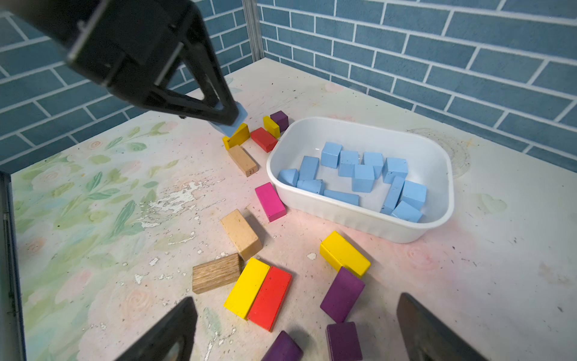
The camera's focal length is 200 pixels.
Q1. In an image editor, if I drag the blue block near (395, 168) horizontally until it overlaps the gripper, which direction, right or left, do I drag?
A1. left

Q2. If you traced a finger across the picture starting from its right side, would it hit the blue block near (395, 168) after the pink block near (273, 207)?
A2. no

